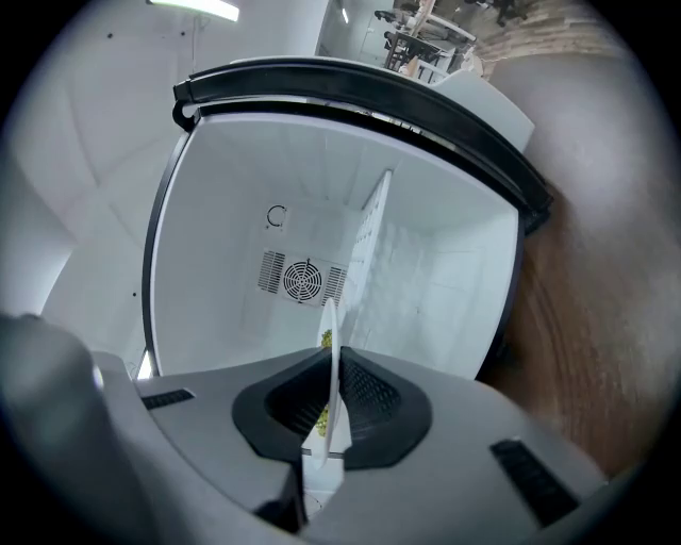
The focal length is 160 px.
more distant: pixel (481,325) or pixel (388,294): Pixel (388,294)
round fan grille (x, y): (301,279)
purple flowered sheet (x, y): No purple flowered sheet in this image
